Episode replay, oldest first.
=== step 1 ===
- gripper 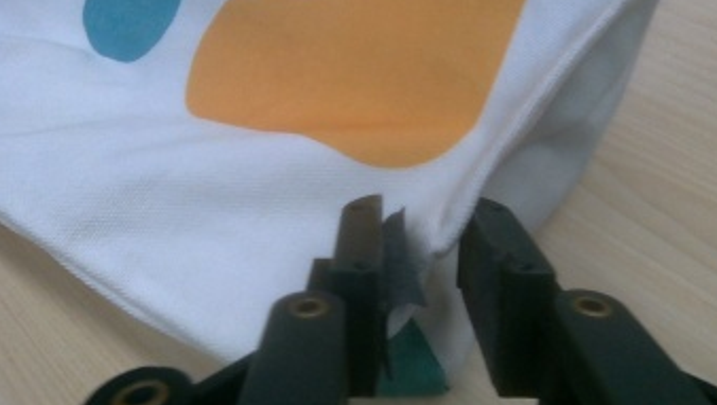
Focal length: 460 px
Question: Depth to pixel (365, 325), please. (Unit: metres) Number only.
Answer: 0.076

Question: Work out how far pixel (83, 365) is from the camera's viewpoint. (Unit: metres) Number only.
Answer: 0.160

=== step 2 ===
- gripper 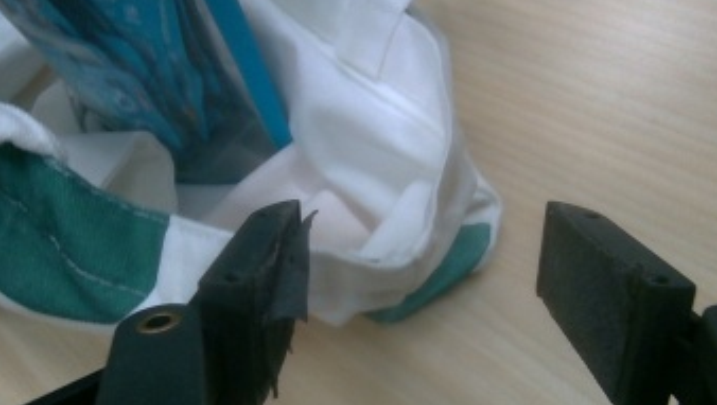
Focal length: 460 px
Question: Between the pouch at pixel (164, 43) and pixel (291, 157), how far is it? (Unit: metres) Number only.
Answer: 0.071

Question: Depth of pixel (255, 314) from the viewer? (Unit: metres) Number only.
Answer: 0.070

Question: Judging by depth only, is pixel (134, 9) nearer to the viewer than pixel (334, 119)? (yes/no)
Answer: Yes

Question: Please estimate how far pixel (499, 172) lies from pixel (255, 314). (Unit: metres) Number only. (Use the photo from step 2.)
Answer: 0.179

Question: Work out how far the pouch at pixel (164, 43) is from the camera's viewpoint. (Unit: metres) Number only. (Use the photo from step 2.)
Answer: 0.180

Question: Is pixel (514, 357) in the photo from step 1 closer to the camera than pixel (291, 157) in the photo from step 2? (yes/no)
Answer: Yes

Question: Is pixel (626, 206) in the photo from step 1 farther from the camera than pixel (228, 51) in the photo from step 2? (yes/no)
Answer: No

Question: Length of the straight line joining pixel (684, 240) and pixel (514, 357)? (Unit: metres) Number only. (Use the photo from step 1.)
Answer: 0.116

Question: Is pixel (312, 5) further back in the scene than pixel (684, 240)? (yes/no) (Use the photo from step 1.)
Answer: Yes

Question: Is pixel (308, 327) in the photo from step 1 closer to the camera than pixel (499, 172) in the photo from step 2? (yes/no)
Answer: Yes

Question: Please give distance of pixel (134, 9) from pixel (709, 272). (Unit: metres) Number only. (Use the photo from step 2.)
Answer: 0.247

